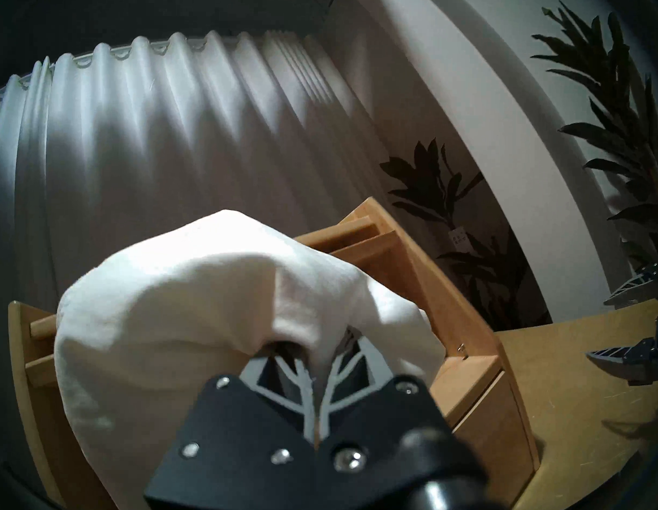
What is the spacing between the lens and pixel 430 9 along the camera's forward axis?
0.728 m

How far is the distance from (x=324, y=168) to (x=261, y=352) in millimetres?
1428

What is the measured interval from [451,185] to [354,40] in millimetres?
1377

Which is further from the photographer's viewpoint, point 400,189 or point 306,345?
point 400,189

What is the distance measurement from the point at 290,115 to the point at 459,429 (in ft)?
5.457

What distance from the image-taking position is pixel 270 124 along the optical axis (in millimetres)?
1458

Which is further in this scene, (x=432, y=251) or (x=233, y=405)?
(x=432, y=251)

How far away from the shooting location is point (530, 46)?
90.6cm

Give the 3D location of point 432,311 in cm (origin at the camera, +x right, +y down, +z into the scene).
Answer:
(12.3, 6.7, 30.7)

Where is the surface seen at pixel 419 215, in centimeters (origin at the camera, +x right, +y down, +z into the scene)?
(46.9, -20.4, 134.0)

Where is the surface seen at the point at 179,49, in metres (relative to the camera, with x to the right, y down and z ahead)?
(-0.913, -1.265, 1.352)

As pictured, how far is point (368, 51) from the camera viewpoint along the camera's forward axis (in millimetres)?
1712

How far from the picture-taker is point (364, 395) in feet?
0.245

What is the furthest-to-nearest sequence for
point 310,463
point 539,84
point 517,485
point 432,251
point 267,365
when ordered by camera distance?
point 432,251 → point 539,84 → point 517,485 → point 267,365 → point 310,463

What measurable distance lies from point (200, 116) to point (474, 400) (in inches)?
62.17

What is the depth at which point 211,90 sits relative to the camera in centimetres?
136.9

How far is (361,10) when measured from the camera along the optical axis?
5.364ft

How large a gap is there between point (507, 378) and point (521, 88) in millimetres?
967

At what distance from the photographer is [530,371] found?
45.4 centimetres

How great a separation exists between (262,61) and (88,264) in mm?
1532

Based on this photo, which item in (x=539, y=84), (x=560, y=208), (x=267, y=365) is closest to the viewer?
(x=267, y=365)

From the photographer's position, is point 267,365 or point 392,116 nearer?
point 267,365

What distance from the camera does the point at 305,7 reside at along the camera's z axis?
1.905 m
